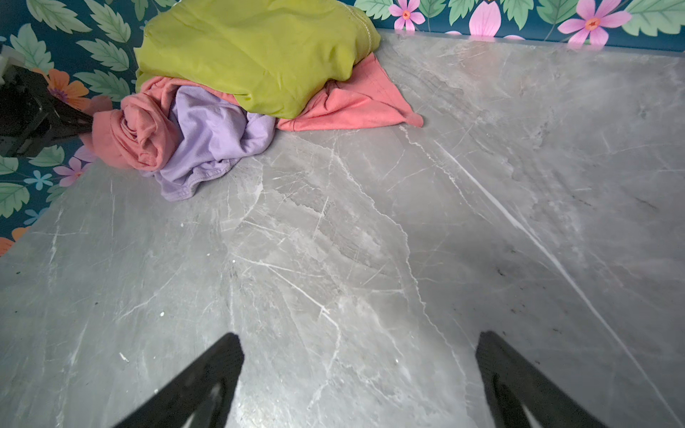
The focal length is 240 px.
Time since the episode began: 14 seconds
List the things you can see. Green, pink and purple cloths, a grey marbled surface, a floral-patterned backdrop, a black object at the left edge and two dark gripper fingers.
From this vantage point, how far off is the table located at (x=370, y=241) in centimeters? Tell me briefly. It's roughly 24.6 cm from the lens.
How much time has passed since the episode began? 14 seconds
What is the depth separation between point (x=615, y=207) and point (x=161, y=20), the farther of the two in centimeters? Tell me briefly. It's 9.8 cm deeper.
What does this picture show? A gripper's two dark fingers reach over a grey marble-look surface, with a pile of colourful cloths at the back against a floral backdrop.
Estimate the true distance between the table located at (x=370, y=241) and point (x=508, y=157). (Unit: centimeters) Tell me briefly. ~16.4 cm
